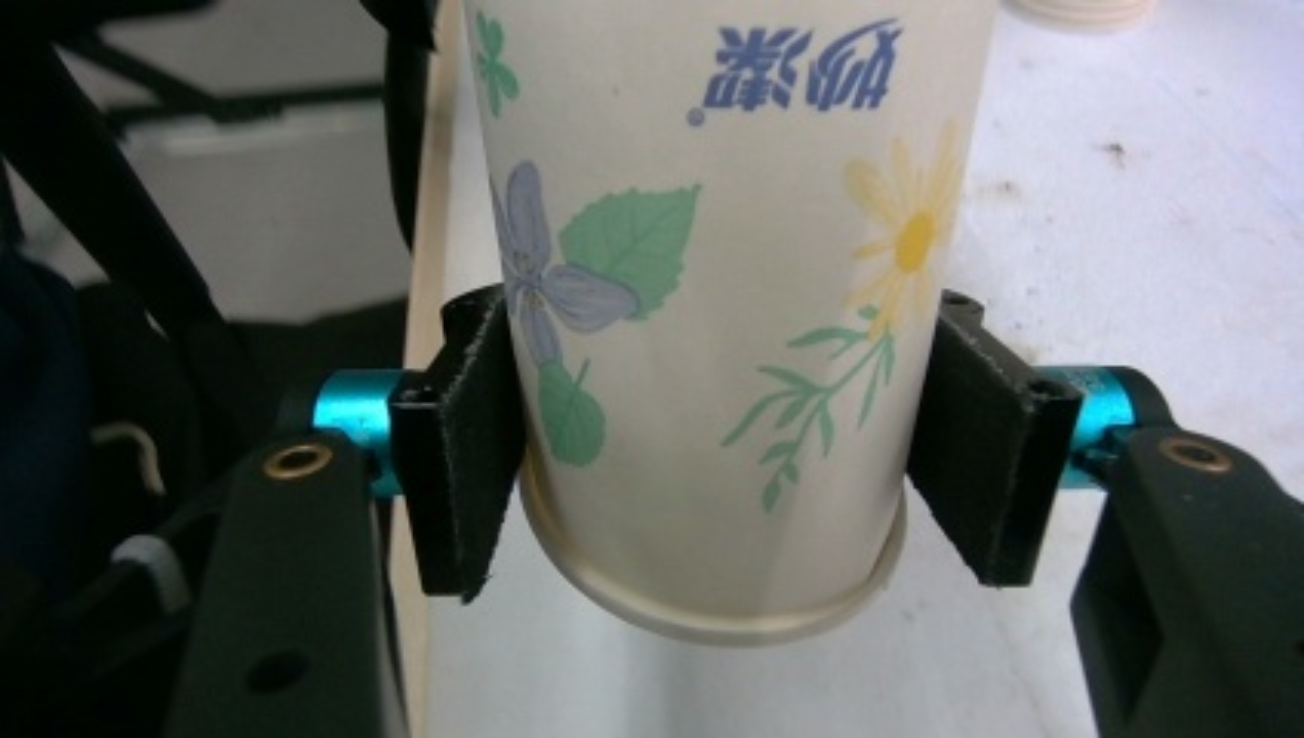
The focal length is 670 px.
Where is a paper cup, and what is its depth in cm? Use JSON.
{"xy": [727, 136], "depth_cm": 6.2}
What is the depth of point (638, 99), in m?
0.061
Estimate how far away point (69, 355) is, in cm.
28.5
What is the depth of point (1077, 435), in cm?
8.0
